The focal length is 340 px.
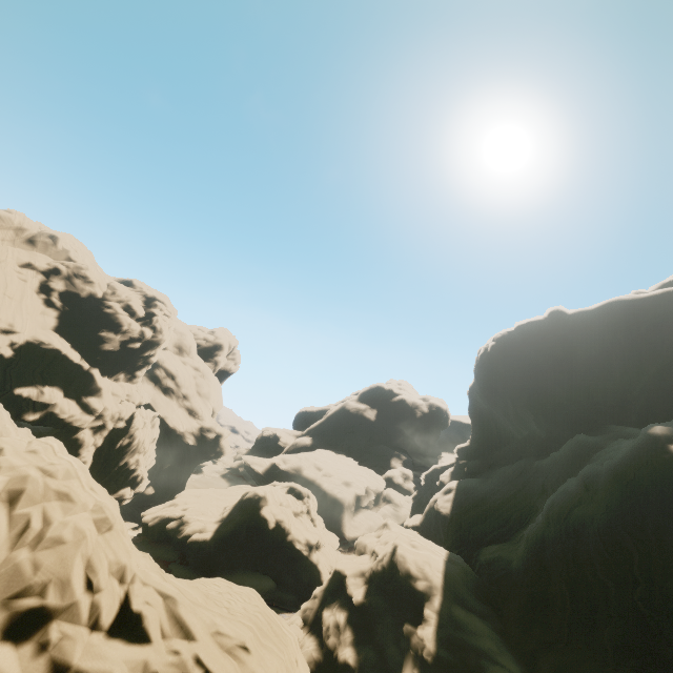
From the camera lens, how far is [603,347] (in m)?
43.2

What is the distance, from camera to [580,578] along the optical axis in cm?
2497

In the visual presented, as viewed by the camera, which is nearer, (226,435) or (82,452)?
(82,452)

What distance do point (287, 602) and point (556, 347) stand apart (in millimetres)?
48172

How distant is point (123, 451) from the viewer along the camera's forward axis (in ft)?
165

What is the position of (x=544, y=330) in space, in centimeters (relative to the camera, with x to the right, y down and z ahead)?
(3059, -85, 4956)

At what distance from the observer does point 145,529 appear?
153 feet

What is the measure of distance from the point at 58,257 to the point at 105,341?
16775 millimetres

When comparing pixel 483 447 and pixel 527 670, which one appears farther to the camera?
pixel 483 447

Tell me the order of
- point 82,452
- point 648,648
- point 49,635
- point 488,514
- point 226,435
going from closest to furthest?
point 49,635 → point 648,648 → point 488,514 → point 82,452 → point 226,435

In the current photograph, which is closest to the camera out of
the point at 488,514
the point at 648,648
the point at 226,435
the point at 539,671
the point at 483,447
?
the point at 648,648

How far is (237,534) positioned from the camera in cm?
4247

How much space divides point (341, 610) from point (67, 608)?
28661 mm

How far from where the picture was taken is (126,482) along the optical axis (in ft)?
177

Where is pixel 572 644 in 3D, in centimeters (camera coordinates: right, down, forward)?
(1720, 2241, 2452)

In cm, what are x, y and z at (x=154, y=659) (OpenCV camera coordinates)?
(-583, 1033, 1075)

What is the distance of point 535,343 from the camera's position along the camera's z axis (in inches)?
1940

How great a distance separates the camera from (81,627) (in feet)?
35.8

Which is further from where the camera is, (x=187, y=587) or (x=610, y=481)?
(x=610, y=481)

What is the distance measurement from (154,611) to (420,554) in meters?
28.9

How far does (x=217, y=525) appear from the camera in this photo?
1692 inches

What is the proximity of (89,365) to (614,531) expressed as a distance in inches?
2448

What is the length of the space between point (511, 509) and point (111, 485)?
56.7 metres
